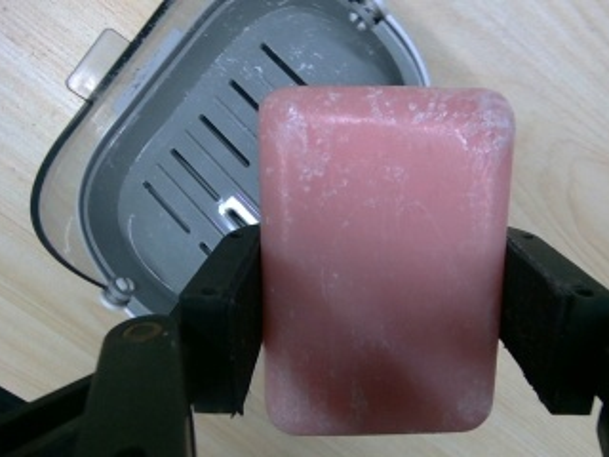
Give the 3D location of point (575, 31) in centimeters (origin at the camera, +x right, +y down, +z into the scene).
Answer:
(11.0, -8.0, 15.7)

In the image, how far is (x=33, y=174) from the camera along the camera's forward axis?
185 millimetres

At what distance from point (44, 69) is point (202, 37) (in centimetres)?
8.0

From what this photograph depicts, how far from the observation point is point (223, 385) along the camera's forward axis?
0.074 m

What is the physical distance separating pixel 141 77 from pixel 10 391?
6.94 inches

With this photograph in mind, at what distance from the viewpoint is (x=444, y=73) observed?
0.541 ft

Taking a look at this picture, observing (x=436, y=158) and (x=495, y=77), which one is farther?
(x=495, y=77)

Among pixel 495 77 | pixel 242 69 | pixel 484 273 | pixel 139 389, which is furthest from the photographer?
pixel 495 77

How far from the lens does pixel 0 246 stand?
195 mm

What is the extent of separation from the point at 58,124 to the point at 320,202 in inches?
5.87

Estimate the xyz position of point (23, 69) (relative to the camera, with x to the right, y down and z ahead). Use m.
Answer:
(-0.110, -0.063, 0.173)

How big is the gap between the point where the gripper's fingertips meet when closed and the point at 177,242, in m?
0.078

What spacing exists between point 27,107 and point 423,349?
0.181 metres

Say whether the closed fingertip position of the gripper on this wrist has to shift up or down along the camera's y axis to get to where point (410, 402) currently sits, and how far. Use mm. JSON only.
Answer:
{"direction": "down", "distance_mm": 30}

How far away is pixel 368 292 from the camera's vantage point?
81 millimetres

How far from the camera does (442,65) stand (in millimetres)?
164

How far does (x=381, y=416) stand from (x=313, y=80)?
10.3cm

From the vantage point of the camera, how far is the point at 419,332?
0.082 metres

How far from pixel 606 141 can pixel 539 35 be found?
0.055 m

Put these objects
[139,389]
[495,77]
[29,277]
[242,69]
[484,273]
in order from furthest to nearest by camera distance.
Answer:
[29,277] → [495,77] → [242,69] → [484,273] → [139,389]

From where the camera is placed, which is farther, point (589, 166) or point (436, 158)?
point (589, 166)

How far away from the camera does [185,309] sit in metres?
0.071

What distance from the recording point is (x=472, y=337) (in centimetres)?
8.2

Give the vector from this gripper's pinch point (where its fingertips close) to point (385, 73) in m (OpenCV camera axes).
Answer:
(0.007, -0.056, 0.019)

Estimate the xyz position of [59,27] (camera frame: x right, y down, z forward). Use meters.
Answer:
(-0.094, -0.078, 0.169)

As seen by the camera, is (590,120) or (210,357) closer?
(210,357)

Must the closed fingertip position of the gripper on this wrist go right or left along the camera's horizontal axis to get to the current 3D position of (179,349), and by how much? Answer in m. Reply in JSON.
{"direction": "left", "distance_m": 0.038}
